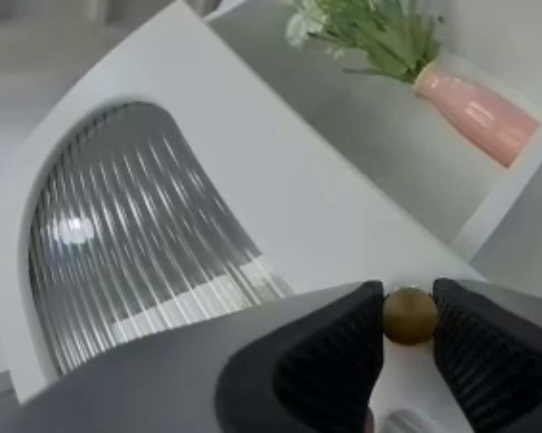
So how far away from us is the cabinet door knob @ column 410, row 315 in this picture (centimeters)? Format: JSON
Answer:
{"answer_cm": 10.2}
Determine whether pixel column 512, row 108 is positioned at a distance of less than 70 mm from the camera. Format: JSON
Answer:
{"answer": false}
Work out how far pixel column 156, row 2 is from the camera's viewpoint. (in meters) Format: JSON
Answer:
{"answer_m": 3.550}
